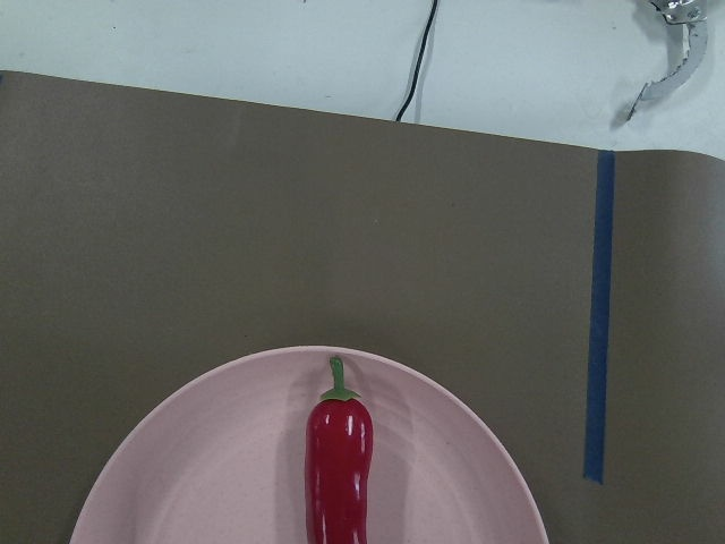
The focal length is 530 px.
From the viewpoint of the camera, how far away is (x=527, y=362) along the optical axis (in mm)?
290

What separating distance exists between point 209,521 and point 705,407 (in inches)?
10.49

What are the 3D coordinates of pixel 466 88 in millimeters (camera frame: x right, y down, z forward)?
(84, -152, 431)

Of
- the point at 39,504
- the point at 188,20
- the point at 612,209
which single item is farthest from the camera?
the point at 188,20

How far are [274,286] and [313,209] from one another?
5.2 centimetres

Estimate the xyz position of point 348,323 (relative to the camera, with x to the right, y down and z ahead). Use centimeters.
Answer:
(-0.8, 2.7, 29.7)

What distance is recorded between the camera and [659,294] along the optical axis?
0.298 meters

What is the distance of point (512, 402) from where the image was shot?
28.4 centimetres

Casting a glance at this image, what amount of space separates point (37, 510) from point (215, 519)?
9.6 centimetres

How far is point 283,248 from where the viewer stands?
1.017 ft

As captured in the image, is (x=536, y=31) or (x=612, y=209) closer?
(x=612, y=209)

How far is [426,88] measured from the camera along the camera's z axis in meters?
0.431

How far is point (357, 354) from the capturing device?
26.1cm

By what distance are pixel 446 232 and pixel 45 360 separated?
0.239 meters

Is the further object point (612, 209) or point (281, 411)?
point (612, 209)

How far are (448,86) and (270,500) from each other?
0.336 metres

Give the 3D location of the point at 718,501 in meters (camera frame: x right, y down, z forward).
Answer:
(0.183, 0.116, 0.268)

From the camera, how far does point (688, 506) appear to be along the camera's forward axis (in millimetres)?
268

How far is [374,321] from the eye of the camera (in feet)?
0.976

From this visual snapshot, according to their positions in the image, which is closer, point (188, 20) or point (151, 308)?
point (151, 308)

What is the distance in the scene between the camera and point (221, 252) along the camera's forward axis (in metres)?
0.310

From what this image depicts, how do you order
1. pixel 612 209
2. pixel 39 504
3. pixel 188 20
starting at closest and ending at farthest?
pixel 39 504, pixel 612 209, pixel 188 20

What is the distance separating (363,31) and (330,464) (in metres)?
0.353
